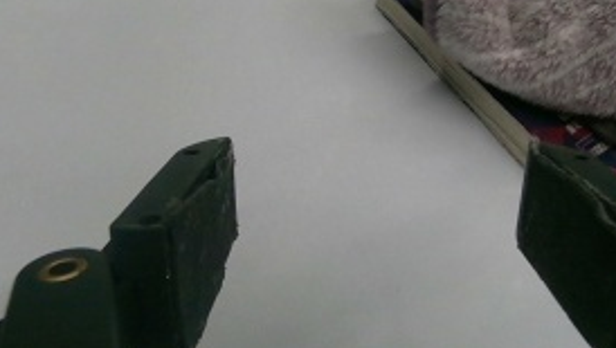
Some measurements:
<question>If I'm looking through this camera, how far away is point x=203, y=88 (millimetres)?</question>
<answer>Relative to the camera, point x=203, y=88 sits at a depth of 201 mm.</answer>
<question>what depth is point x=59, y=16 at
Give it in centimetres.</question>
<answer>Measured from the camera, point x=59, y=16 is 21.6 cm away.</answer>
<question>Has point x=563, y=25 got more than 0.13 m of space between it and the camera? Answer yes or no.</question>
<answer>yes</answer>
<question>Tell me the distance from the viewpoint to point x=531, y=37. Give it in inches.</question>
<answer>The distance from the camera to point x=531, y=37 is 7.3 in.</answer>
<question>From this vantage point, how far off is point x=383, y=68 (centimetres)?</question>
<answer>The distance from the camera to point x=383, y=68 is 22.7 cm.</answer>
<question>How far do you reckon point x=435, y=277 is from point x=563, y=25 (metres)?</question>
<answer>A straight line from point x=435, y=277 to point x=563, y=25 would be 0.109 m long.</answer>
